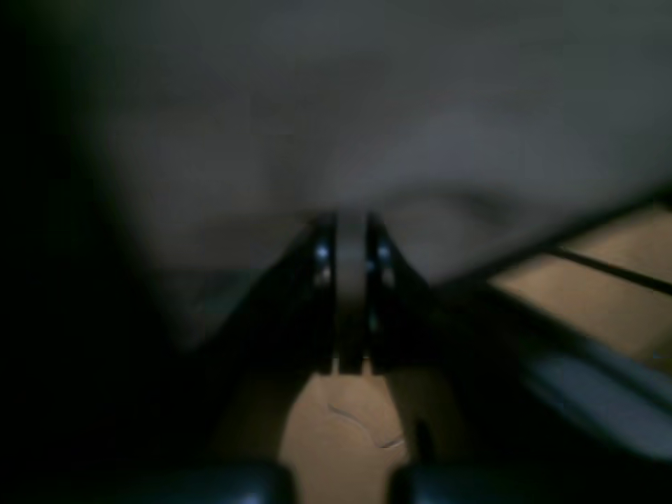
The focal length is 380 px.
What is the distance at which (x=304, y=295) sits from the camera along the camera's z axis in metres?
0.082

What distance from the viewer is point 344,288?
0.095 m

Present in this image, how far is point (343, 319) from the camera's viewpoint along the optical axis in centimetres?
9.7

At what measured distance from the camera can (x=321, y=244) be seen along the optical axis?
92 mm

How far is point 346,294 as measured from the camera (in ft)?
0.312

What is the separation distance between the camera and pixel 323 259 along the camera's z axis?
0.090m
